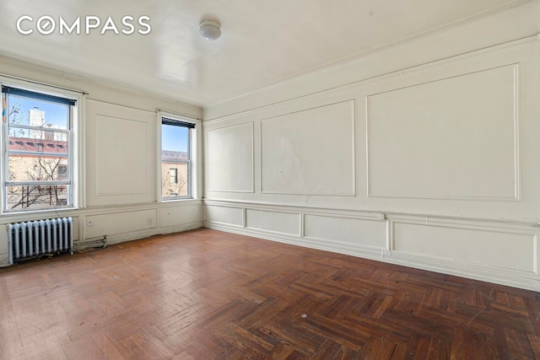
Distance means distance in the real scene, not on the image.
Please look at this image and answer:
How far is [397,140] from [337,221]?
1.44 meters

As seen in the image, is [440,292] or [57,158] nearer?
[440,292]

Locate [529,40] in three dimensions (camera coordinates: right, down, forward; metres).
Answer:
(2.58, -1.39, 2.51)

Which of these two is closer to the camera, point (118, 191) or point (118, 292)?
point (118, 292)

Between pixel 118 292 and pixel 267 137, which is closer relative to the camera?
pixel 118 292

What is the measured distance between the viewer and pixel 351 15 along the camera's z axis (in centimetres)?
261

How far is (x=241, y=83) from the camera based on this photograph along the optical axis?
4480mm

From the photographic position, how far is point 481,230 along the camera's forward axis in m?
2.76

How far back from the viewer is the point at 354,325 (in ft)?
6.48

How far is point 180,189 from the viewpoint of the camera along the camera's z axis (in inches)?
223

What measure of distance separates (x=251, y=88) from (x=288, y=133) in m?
1.16

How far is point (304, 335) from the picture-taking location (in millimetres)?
1862

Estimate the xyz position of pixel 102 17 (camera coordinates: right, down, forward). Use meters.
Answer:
(-1.74, -1.69, 2.62)

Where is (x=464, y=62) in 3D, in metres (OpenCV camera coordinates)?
(2.18, -1.32, 2.83)

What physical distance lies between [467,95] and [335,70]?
1.71 meters

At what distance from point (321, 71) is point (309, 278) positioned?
3.00 metres

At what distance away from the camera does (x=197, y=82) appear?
14.3 ft

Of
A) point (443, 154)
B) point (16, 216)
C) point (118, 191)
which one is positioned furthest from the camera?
point (118, 191)

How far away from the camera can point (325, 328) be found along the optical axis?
76.5 inches

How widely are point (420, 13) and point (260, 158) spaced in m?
3.10

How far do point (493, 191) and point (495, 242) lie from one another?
54cm

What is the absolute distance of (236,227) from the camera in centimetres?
525

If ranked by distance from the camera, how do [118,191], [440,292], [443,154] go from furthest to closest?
[118,191] → [443,154] → [440,292]
